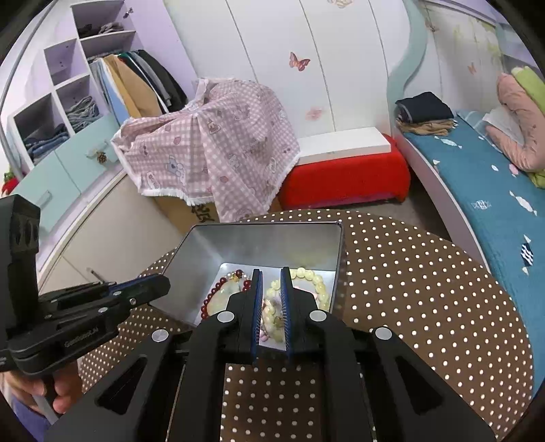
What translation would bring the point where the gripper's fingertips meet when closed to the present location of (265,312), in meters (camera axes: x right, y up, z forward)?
(-0.004, -0.039, 0.045)

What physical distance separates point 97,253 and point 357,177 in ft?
4.149

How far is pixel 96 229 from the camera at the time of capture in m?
0.603

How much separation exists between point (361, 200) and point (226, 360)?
1.236m

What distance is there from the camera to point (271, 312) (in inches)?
6.84

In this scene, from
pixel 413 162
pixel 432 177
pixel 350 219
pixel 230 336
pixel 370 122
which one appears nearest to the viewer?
pixel 230 336

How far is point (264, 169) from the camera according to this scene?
92.5cm

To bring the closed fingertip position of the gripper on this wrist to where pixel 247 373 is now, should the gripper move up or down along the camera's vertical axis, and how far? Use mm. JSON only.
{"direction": "down", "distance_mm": 88}

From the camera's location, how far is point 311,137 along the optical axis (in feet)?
4.077

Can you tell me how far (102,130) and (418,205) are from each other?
5.817 feet

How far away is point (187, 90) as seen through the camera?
106.8 cm

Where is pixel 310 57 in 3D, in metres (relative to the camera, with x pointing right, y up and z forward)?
(0.244, 0.977, 0.913)

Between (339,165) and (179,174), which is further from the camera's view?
(339,165)

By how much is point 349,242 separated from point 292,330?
0.517ft

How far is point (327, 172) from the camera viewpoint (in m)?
1.064

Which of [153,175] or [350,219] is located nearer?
[350,219]

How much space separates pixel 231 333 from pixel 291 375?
106 millimetres

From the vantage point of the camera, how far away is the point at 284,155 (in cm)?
106.1

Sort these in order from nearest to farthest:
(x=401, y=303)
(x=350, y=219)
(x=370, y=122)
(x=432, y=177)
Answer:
(x=401, y=303) < (x=350, y=219) < (x=432, y=177) < (x=370, y=122)

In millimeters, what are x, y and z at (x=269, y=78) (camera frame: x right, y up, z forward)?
(8, 899, 1046)

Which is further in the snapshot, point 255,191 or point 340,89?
point 340,89

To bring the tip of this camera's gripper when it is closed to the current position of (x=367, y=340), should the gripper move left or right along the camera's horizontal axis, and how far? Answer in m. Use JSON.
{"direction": "right", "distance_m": 0.036}

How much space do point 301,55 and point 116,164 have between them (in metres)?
1.156

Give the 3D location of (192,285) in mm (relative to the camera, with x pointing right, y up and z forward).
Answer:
(-76, -59, 196)

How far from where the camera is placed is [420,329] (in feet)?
0.400

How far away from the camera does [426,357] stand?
103mm

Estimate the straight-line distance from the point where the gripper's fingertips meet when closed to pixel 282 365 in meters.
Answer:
0.079
